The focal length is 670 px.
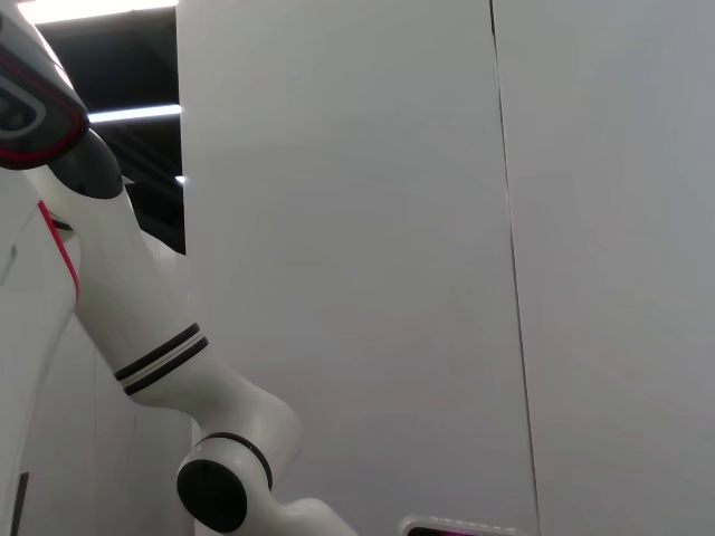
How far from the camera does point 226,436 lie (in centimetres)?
56.5

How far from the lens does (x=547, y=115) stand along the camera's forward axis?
0.80 metres

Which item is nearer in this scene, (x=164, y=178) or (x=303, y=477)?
(x=303, y=477)

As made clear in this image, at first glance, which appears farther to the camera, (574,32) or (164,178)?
(164,178)

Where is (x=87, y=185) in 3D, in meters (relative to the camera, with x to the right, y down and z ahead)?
(-0.200, -0.060, 0.491)

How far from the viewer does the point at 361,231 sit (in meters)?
0.80

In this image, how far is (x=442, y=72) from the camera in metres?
0.82

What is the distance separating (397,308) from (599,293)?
0.23 meters

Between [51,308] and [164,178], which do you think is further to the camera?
[164,178]

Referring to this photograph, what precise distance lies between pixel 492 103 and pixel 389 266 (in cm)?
22.9

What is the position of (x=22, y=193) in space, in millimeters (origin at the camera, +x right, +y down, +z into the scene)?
(-199, -44, 398)

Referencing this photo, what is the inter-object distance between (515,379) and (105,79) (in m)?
4.32

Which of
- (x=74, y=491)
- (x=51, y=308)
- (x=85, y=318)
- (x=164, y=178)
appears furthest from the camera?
(x=164, y=178)

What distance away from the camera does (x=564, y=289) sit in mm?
762

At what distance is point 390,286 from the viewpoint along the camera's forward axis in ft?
2.58

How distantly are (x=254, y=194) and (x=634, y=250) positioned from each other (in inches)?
17.64

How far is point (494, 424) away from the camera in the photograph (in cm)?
74.7

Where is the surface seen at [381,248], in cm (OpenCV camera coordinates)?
(1.9, -2.5, 79.3)

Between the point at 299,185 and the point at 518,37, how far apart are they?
316 mm

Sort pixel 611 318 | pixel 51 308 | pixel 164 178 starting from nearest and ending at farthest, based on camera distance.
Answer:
pixel 51 308 < pixel 611 318 < pixel 164 178

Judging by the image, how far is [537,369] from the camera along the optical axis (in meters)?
0.75

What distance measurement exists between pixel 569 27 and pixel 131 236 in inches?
22.56

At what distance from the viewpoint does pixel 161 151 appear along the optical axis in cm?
489.6
